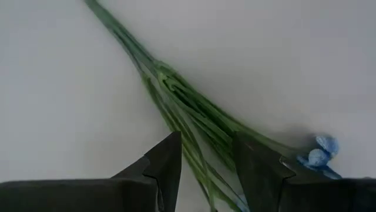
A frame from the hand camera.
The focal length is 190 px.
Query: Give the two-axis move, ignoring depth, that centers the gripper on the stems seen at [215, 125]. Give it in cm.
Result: right 0.5 centimeters and up 0.5 centimeters
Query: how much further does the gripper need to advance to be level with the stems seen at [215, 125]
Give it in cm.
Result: 1.0 centimeters
